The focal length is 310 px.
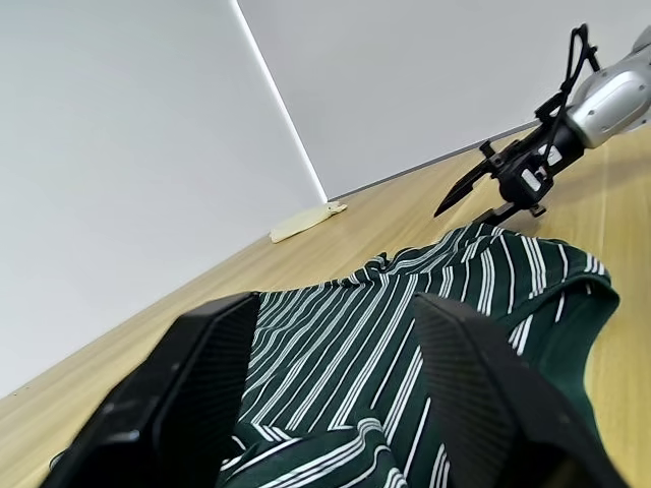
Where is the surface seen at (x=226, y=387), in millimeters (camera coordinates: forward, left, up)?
(75, 25, -30)

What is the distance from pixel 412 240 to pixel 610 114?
0.753ft

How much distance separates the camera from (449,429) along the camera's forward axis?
0.07m

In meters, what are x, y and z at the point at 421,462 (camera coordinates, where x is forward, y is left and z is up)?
(0.159, -0.047, -0.102)

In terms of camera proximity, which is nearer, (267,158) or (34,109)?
(34,109)

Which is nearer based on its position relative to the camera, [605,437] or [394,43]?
[605,437]

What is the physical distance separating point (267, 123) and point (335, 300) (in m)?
0.77

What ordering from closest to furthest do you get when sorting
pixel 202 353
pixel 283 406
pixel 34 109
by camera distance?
pixel 202 353, pixel 283 406, pixel 34 109

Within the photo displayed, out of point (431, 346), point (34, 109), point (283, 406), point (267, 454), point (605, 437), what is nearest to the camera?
point (431, 346)

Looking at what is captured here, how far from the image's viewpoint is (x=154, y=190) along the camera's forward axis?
2.339 ft

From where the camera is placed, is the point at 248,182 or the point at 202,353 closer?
the point at 202,353

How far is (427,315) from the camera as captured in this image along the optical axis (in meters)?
0.09

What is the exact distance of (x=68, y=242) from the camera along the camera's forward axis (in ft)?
1.97

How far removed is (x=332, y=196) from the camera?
1.06m

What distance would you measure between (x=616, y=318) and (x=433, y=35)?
2.547ft

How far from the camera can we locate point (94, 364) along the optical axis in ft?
1.64

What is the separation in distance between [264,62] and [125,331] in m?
0.84

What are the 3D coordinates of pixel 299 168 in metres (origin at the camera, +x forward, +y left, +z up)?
(1.014, 0.100, 0.317)

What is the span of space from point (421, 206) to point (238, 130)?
60.3cm

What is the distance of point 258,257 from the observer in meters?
0.70

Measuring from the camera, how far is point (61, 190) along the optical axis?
59.8cm

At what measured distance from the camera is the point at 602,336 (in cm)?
18.8

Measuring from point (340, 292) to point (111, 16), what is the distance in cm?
82.4
